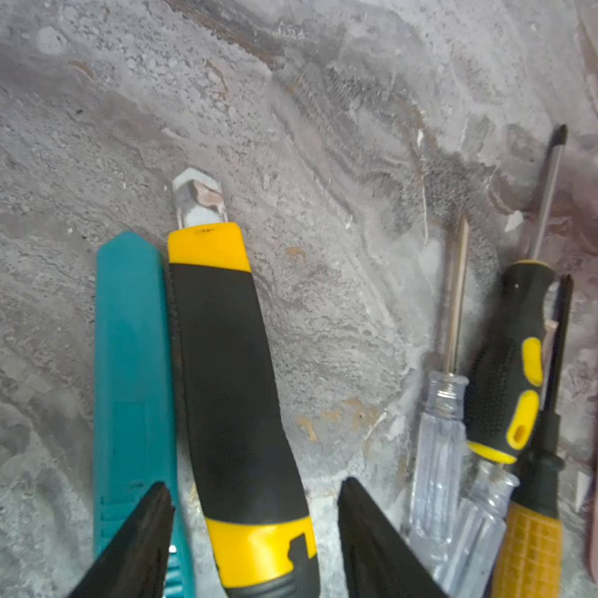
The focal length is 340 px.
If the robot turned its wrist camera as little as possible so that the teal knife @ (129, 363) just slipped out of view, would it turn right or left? Right
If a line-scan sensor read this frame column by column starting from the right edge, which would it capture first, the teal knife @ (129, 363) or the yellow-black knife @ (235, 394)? The yellow-black knife
